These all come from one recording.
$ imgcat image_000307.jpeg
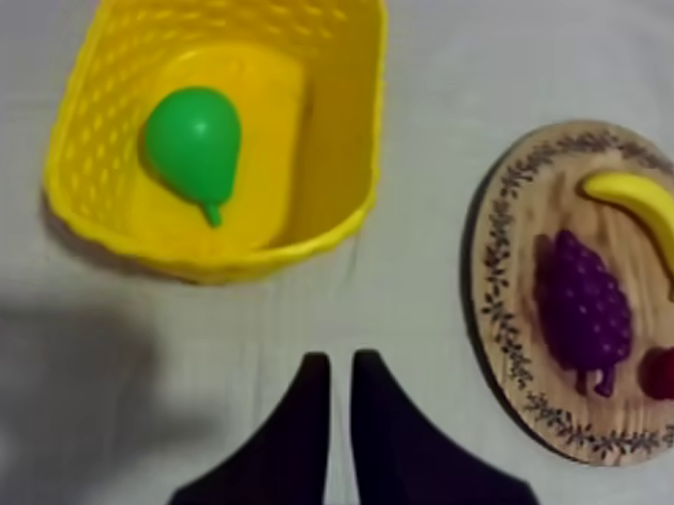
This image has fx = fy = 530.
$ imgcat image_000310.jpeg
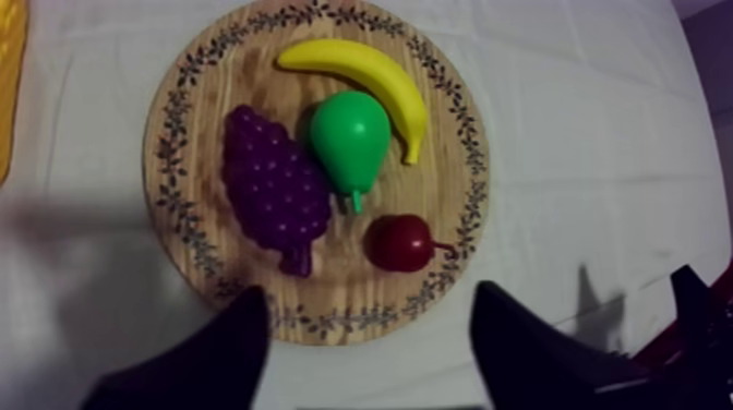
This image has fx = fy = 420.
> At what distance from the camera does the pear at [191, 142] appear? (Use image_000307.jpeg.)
0.340 metres
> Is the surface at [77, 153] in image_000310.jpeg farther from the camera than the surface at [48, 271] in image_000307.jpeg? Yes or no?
no
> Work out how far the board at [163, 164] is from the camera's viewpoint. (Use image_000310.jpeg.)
0.307 metres
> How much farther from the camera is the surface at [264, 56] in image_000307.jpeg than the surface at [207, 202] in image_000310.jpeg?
0.103 metres
